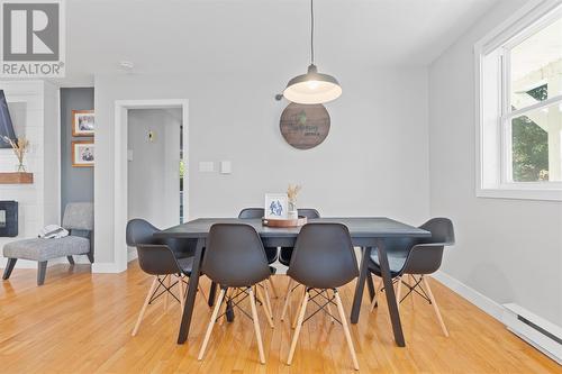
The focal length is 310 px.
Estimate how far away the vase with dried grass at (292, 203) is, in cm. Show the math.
Edges: (294, 184), (291, 218)
Real span ≈ 26.9 cm
Apparent span = √((294 − 291)² + (218 − 184)²) = 34 px
Distance from the camera = focal length × real span ÷ apparent span = 310 × 26.9 ÷ 34 = 245.3 cm
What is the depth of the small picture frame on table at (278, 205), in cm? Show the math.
Edges: (276, 193), (276, 218)
Real span ≈ 19.5 cm
Apparent span = 218 − 193 = 25 px
Distance from the camera = focal length × real span ÷ apparent span = 310 × 19.5 ÷ 25 = 241.8 cm
